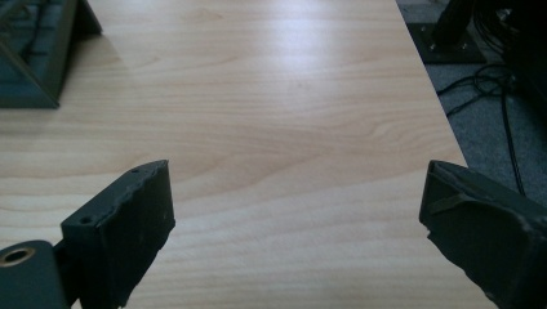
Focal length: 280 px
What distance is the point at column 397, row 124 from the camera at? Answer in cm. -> 18.8 cm
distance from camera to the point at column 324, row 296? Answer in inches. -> 5.2 in
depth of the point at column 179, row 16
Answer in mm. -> 267 mm
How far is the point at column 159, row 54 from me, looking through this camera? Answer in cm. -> 23.5 cm
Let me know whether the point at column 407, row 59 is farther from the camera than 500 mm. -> No
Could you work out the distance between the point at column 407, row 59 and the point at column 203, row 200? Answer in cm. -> 19.1 cm
